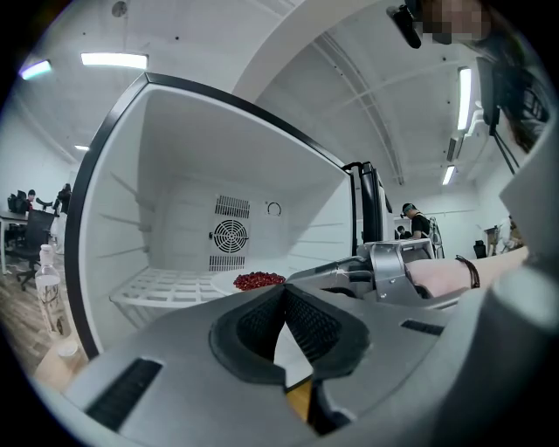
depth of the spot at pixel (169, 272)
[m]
About 0.207 m
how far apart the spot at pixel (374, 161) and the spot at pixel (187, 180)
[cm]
About 439.9 cm
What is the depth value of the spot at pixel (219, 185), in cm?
About 29.9 cm
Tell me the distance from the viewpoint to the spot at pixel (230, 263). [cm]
About 30.1 cm
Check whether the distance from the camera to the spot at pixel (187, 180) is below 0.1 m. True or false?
False
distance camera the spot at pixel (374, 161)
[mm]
About 3128 mm
